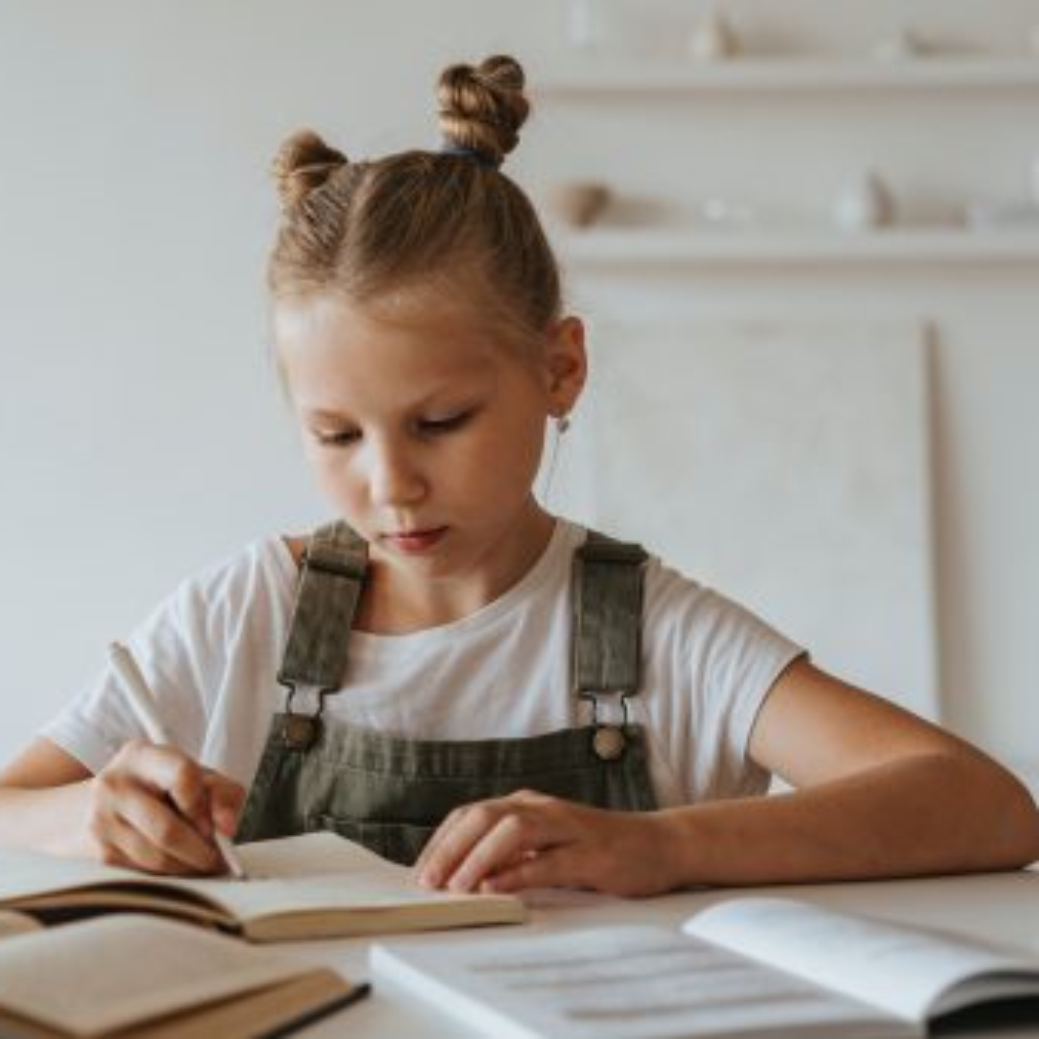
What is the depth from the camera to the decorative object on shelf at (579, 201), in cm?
392.2
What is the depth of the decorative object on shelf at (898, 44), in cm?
392.6
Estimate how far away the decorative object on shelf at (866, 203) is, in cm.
391.4
